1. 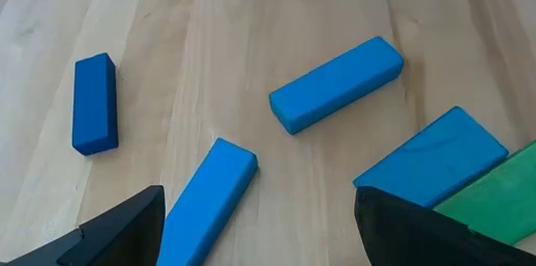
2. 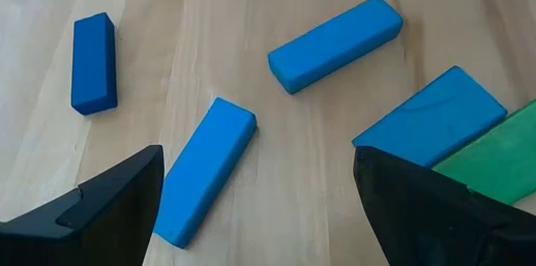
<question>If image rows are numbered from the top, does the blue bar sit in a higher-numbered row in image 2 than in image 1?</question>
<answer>no</answer>
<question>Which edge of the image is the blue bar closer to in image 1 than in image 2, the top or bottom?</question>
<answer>bottom</answer>
